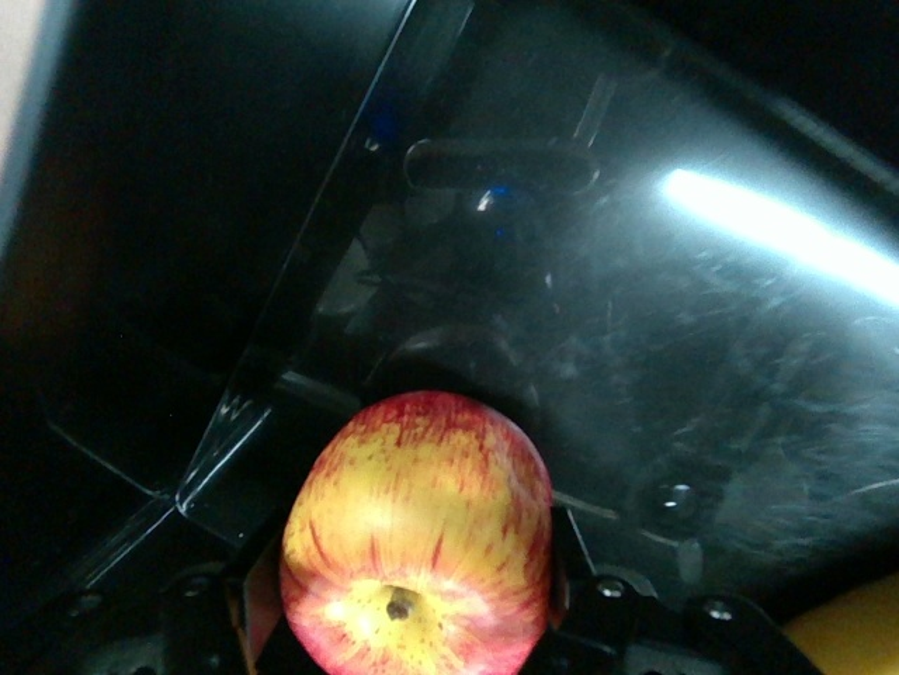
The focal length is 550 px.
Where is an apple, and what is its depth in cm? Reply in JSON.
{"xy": [416, 536], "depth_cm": 11.9}
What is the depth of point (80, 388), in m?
0.111
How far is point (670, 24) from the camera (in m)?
0.138
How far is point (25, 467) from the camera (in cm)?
11.1
